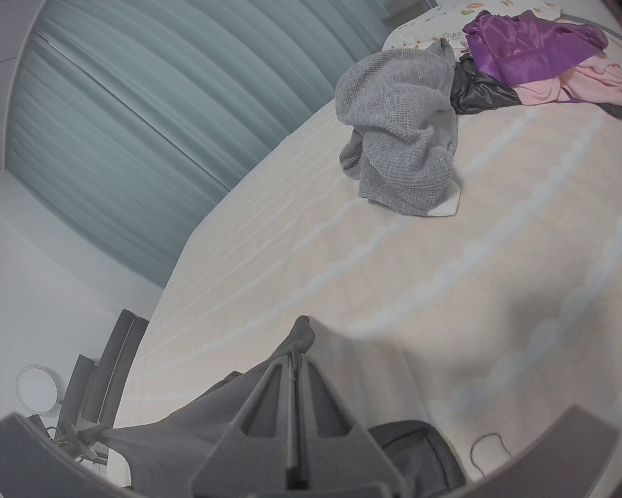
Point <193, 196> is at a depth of 141 cm.
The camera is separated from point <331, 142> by 46 cm.
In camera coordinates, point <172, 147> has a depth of 114 cm.
